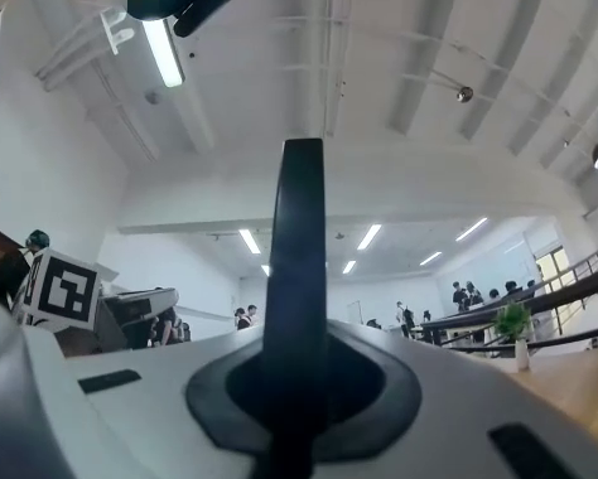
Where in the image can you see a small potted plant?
(515,324)

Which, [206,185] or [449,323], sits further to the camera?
[206,185]

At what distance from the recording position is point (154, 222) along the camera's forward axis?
1.913 m

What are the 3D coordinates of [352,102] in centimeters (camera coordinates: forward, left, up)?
(207.6, -68.9, 178.3)

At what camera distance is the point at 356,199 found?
1.965m

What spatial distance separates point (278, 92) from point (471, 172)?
301.2cm

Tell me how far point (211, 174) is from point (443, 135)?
11.864 feet

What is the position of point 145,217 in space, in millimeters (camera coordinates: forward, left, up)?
(1948, 1846, 239)

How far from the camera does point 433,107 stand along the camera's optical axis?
6.591 ft

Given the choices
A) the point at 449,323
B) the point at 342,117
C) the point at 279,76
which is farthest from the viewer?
the point at 342,117

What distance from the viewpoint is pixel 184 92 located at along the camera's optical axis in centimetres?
153.1

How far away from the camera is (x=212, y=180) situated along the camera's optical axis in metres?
2.122

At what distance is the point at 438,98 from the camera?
1.875 m

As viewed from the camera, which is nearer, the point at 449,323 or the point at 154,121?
the point at 449,323

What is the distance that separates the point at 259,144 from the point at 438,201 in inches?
95.07

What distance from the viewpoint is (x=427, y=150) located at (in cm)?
232.2

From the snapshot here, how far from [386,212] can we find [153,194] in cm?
282.5

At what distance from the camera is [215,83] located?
1.697 meters
